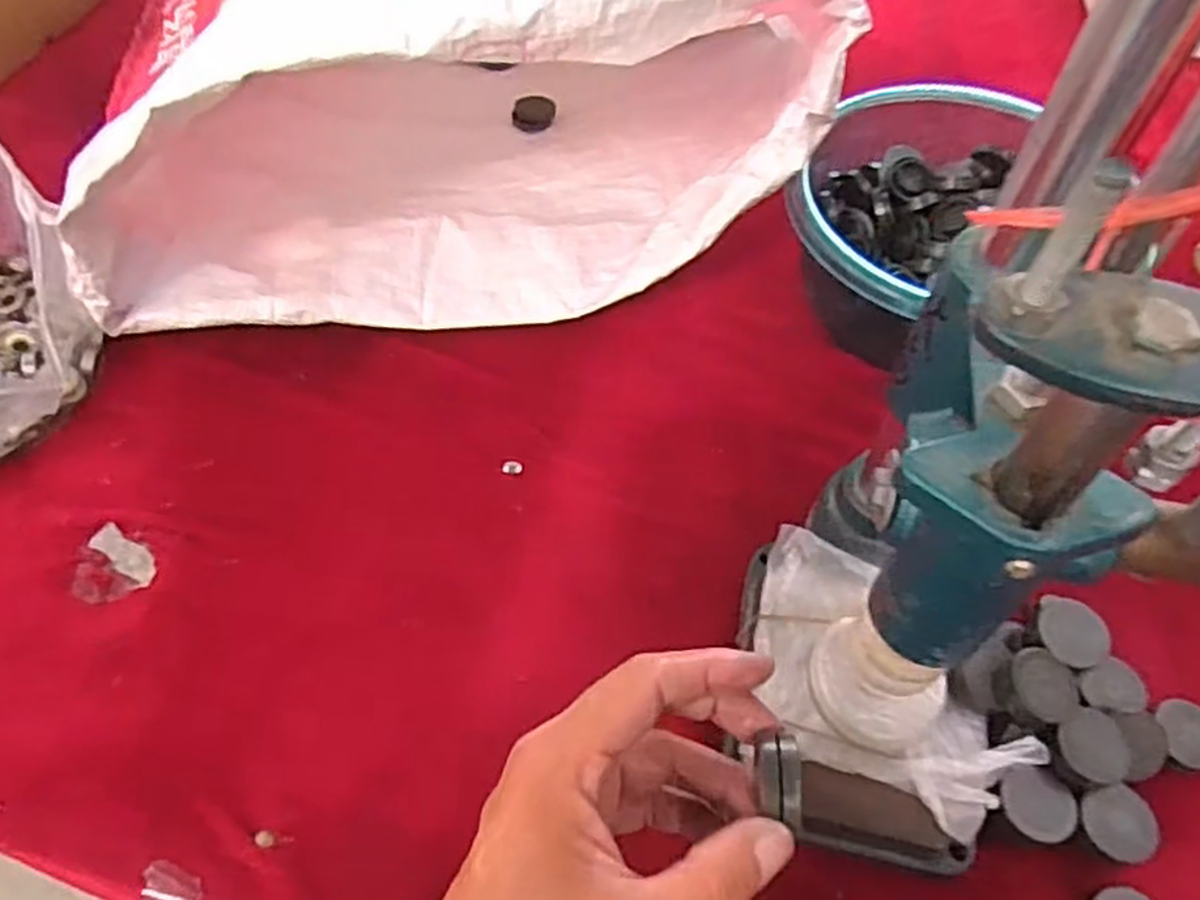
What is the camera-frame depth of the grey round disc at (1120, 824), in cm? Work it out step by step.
Opposite edges: (1080, 823), (1158, 824)
Physical size parallel to the image plane ≈ 3.4 cm
Size in the image = √((1158 − 1080)² + (824 − 823)²) = 78 px
Focal length ≈ 840 px
Depth = focal length × physical size / size in the image = 840 × 3.4 / 78 = 36.6 cm
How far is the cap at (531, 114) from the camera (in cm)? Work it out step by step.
Opposite edges: (511, 113), (556, 113)
Physical size parallel to the image plane ≈ 3.6 cm
Size in the image = 556 − 511 = 45 px
Depth = focal length × physical size / size in the image = 840 × 3.6 / 45 = 67.2 cm
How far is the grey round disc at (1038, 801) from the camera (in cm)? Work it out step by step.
Opposite edges: (1000, 805), (1077, 805)
Physical size parallel to the image plane ≈ 3.4 cm
Size in the image = 1077 − 1000 = 77 px
Depth = focal length × physical size / size in the image = 840 × 3.4 / 77 = 37.1 cm
